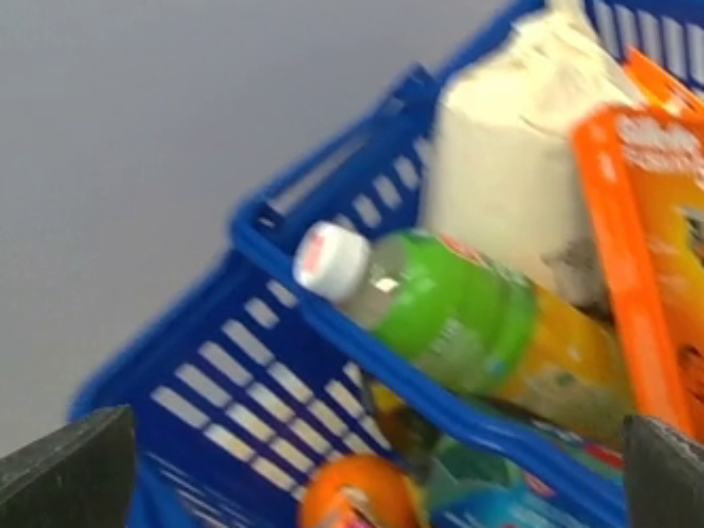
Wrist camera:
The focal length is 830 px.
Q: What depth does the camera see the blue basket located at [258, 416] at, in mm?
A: 471 millimetres.
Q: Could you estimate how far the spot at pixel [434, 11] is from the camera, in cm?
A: 55.3 centimetres.
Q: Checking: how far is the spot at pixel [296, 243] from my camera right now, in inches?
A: 17.4 inches.
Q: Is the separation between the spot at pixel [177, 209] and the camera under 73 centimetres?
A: Yes.
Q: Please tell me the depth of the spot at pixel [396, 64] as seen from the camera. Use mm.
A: 560 millimetres.
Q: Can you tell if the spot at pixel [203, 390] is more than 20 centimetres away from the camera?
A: Yes.
